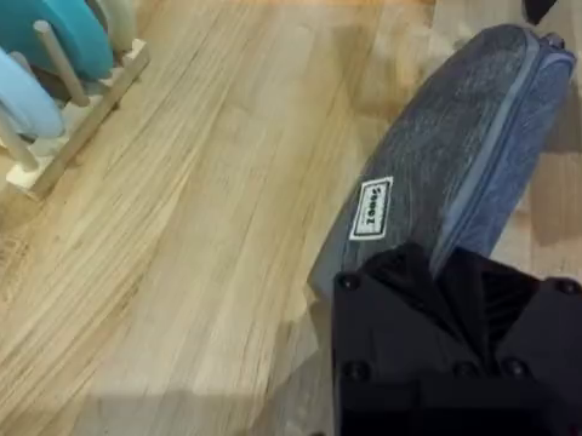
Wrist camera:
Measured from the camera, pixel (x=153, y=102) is 11.9 inches away.
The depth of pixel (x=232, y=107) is 12.2 inches.
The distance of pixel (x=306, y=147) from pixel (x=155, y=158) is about 3.8 inches.
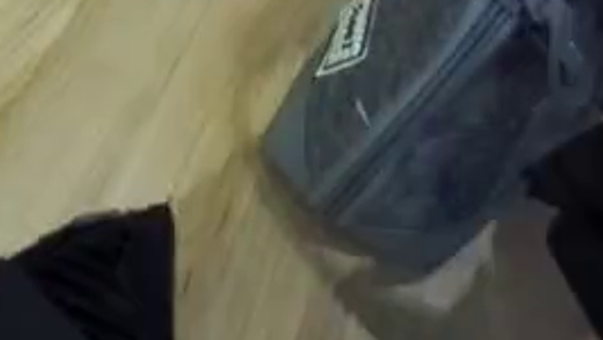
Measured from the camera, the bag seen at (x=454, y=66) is 9.7 inches away.
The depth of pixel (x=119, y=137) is 11.4 inches.
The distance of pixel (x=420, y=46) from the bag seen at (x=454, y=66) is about 0.6 inches.
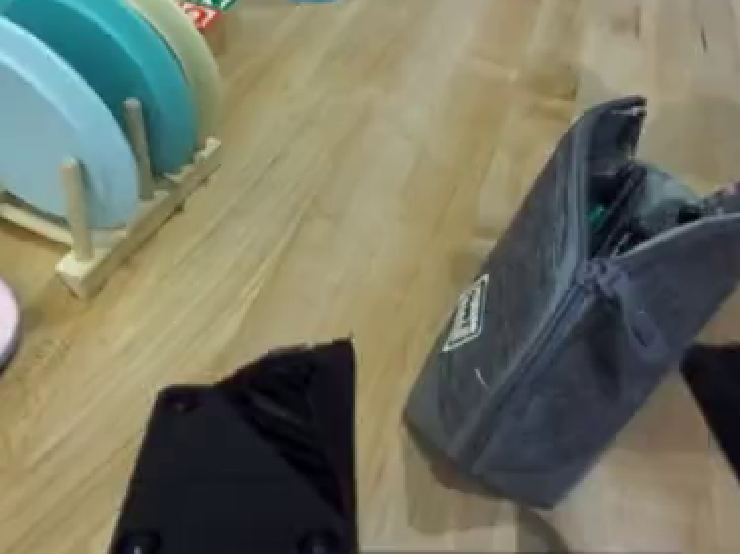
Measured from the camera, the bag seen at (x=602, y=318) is 10.5 inches away.
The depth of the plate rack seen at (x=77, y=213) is 12.3 inches.
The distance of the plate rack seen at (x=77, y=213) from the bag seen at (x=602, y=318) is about 8.8 inches.
